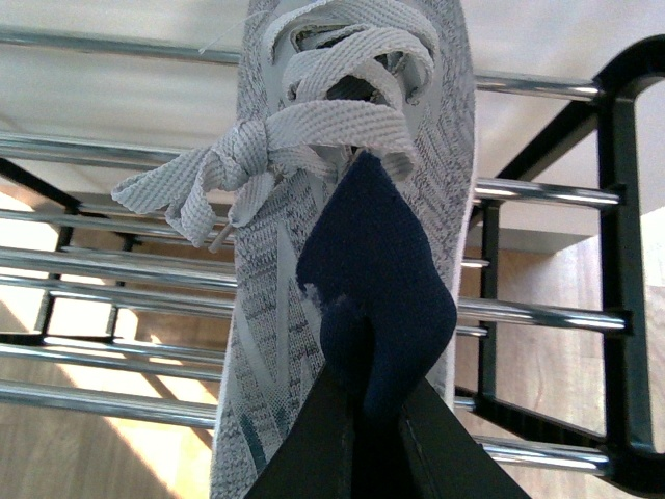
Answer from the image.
whether the rods @ (540,313) is farther from the viewer than point (278,317)
Yes or no?
=> Yes
Tell me the distance from the viewpoint to point (588,350).
=> 67.6 centimetres
Looking at this photo, what's the depth of point (414,469)?
=> 6.1 centimetres
how much farther is point (178,176) compared to point (358,377)
=> 3.1 centimetres
Tell me: point (547,457) or point (469,441), which is nearer the camera?
=> Point (469,441)
Between point (414,469) and point (278,317), how far is it?
=> 5.6 centimetres
